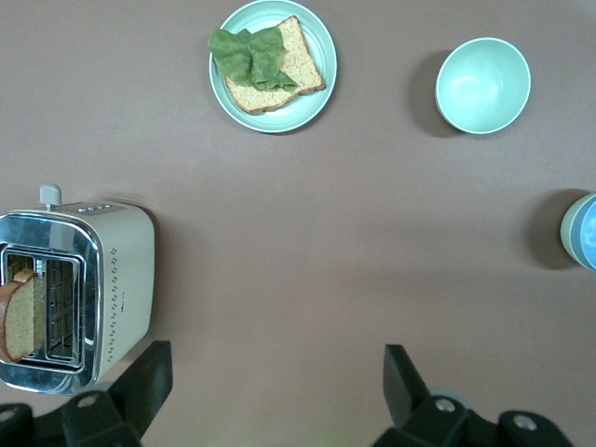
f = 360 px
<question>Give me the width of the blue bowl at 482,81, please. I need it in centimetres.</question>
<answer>My estimate is 13.2 centimetres.</answer>
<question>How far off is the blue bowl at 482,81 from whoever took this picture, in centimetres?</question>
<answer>That's 55.9 centimetres.</answer>
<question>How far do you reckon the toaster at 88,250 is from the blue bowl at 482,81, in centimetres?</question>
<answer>Just about 62.0 centimetres.</answer>
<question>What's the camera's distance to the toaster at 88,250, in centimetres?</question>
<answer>Estimated at 45.5 centimetres.</answer>
